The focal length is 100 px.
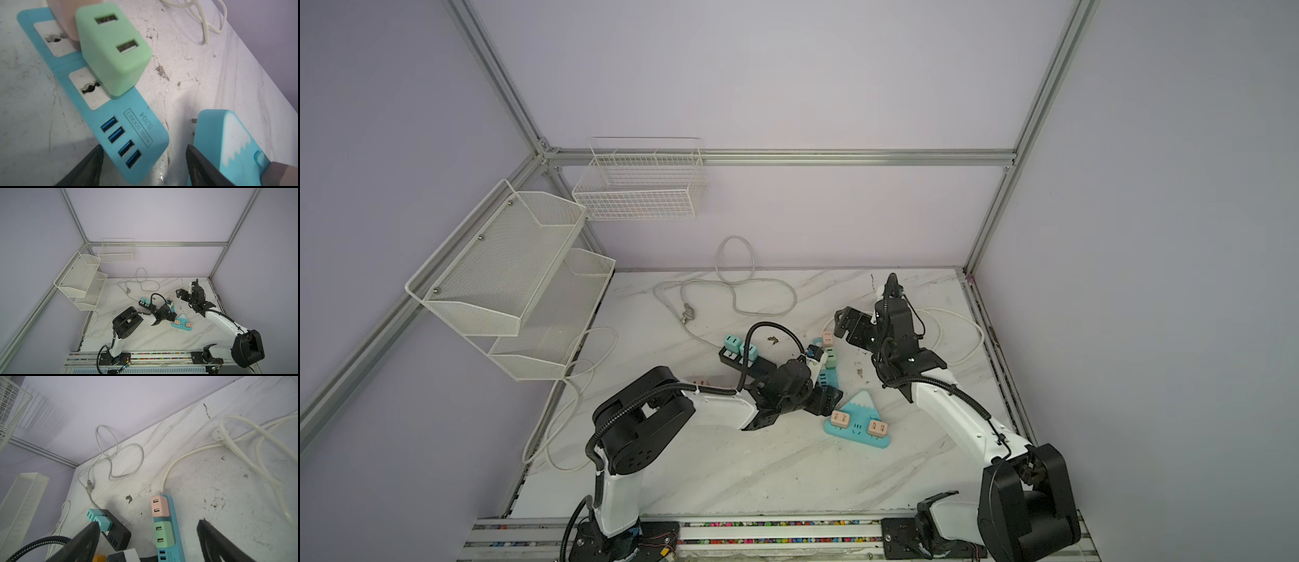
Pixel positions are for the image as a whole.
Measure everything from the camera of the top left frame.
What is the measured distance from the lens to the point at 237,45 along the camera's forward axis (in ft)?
0.991

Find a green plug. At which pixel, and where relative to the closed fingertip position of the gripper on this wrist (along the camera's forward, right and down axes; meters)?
(113, 53), offset (-0.038, -0.017, -0.070)

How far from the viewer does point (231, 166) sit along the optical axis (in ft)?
0.311

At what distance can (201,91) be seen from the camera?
18.1 centimetres

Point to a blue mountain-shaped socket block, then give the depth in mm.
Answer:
(217, 136), 100 mm

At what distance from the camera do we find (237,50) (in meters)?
0.292

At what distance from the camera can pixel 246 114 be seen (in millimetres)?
207

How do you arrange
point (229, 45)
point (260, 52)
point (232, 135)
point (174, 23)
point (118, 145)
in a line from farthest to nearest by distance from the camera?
point (260, 52)
point (229, 45)
point (174, 23)
point (232, 135)
point (118, 145)

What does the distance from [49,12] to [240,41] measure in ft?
1.481

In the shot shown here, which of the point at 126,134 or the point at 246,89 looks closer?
the point at 126,134

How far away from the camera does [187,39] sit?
214 mm

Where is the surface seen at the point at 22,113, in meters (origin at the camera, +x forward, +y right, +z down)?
(0.087, -0.104, 0.017)

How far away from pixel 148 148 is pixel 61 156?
0.073 meters

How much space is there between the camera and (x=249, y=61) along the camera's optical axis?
30.0 cm

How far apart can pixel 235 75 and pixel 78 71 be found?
1.007ft

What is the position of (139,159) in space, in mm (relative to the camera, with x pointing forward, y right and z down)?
(81, -6, 49)

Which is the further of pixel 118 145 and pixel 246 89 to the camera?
pixel 246 89

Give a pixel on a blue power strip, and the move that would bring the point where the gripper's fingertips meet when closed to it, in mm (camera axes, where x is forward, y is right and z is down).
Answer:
(129, 113), offset (-4, -14, -34)

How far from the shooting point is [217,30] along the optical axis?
10.42 inches

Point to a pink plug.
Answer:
[67, 27]

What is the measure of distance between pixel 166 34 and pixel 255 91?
0.257 metres
